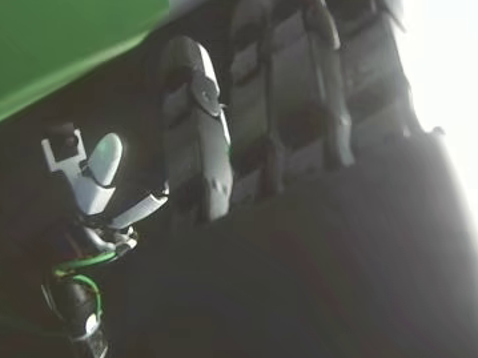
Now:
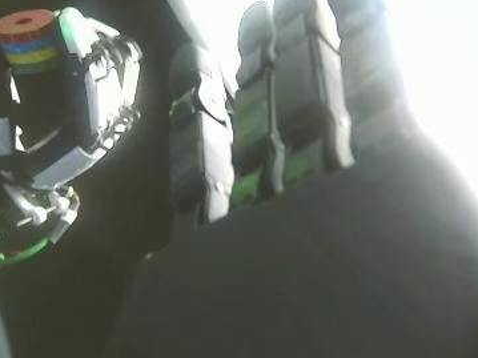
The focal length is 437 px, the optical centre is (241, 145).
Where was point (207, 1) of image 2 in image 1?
[432, 27]
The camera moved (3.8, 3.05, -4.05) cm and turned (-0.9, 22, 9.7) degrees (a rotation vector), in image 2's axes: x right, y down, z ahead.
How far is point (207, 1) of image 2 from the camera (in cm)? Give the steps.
In image 1: (432, 27)
Lens distortion: small
Corrected for the turn = (432, 27) rotated by (0.9, -22, -9.7) degrees = (233, 14)
Parallax in x = 233 - 207 = 26 px
Pixels from centre = 233 - 241 = -8 px
Depth = (focal length × move right - pixels from centre × move ahead) / parallax = (437 × 3.8 - (-8) × (-4.05)) / 26 = (1660.6 - 32.4) / 26 = 1628.2 / 26 = 62.6 cm
